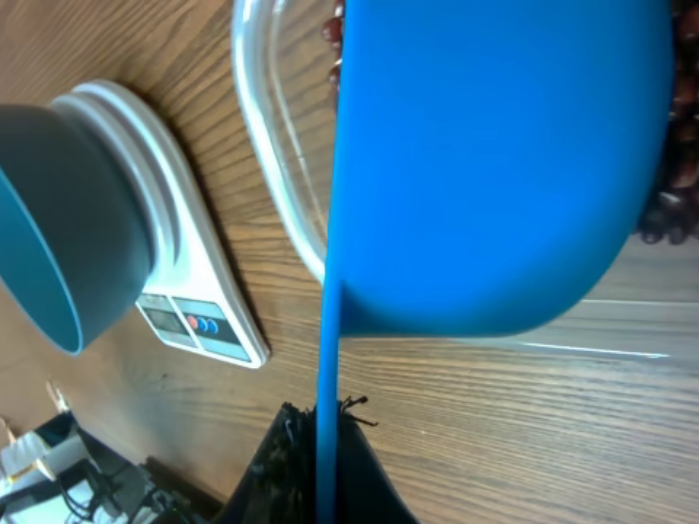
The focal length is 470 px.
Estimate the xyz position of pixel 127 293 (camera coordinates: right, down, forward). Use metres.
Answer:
(-0.139, 0.020, 0.288)

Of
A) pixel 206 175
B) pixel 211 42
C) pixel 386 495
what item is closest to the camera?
pixel 386 495

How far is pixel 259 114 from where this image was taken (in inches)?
5.61

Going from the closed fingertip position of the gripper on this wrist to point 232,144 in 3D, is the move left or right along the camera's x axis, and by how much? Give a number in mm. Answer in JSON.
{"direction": "left", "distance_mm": 63}

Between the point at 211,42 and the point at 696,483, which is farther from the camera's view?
the point at 211,42

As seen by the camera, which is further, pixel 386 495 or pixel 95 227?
pixel 95 227

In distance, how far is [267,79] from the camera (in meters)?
0.140

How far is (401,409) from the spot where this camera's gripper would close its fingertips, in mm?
200

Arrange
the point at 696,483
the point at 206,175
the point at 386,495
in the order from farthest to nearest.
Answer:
1. the point at 206,175
2. the point at 696,483
3. the point at 386,495

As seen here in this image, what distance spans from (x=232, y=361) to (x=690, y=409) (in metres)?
0.286

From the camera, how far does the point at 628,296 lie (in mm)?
175

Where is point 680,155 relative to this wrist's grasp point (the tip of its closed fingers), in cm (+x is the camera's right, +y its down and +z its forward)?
(8.4, -6.0, 2.1)

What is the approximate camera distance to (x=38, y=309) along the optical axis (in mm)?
341

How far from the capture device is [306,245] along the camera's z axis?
6.14 inches

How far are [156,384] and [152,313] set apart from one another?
0.181 m

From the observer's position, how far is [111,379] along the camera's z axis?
66.3 cm

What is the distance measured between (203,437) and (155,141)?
37.4 centimetres

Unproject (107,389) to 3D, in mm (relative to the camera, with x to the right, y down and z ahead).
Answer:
(-373, 196, 707)

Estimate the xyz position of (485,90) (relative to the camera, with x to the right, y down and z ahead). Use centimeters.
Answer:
(2.5, -3.1, 8.6)

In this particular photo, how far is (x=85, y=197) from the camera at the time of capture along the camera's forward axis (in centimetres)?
25.0

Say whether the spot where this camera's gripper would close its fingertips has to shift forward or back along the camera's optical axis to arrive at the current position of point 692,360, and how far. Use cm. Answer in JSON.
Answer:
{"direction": "forward", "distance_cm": 7.7}

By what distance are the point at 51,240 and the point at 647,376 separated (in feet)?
0.892

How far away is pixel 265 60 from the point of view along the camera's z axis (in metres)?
0.137

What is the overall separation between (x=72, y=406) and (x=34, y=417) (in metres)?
0.093

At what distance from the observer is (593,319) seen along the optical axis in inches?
7.36

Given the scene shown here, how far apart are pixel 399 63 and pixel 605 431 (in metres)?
0.191

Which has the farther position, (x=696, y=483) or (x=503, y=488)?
(x=503, y=488)
